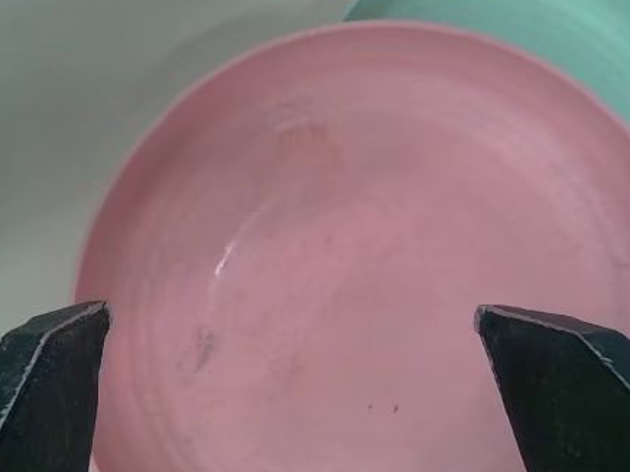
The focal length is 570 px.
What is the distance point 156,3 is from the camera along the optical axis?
0.233 m

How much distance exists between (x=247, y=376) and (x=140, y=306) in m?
0.041

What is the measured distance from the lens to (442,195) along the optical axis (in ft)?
0.672

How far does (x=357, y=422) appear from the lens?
0.184 metres

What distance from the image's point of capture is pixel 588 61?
273mm

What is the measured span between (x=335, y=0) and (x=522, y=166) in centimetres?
11.5

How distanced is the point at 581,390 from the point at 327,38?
0.433ft

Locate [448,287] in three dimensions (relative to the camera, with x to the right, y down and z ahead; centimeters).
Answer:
(4.6, 1.8, 20.4)

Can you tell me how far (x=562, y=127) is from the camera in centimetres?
19.6

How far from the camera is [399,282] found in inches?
7.93

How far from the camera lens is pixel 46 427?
6.7 cm

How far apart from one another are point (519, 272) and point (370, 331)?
56mm

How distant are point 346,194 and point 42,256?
0.107m

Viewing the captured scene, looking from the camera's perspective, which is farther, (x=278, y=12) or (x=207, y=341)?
(x=278, y=12)

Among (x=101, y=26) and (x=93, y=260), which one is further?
(x=101, y=26)

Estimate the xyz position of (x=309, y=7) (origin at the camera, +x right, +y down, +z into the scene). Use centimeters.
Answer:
(-0.3, -9.9, 25.3)

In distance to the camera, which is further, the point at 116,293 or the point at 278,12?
the point at 278,12

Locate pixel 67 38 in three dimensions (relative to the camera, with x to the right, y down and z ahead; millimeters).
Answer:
(-98, -78, 218)

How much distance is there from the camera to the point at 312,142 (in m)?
0.194

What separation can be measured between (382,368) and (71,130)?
0.466 ft

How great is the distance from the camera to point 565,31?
272mm
